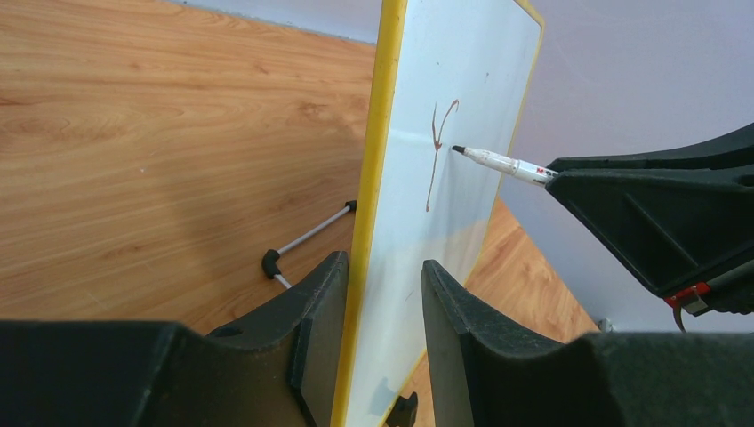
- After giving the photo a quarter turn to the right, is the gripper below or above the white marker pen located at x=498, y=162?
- above
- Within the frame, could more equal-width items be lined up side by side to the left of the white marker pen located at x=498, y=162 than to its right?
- yes
